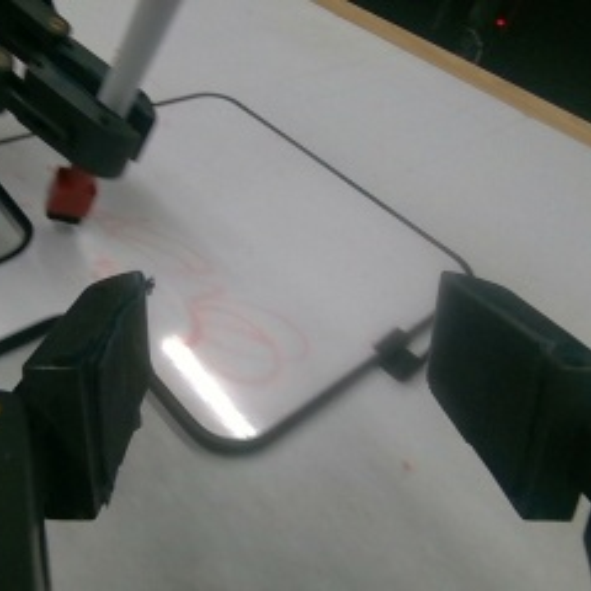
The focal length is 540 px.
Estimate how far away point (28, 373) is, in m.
0.070
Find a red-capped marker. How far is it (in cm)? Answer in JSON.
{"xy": [72, 190], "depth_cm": 20.2}
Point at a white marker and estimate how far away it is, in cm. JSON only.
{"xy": [126, 70], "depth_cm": 16.8}
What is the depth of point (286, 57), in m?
0.406
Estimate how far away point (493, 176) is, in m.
0.330
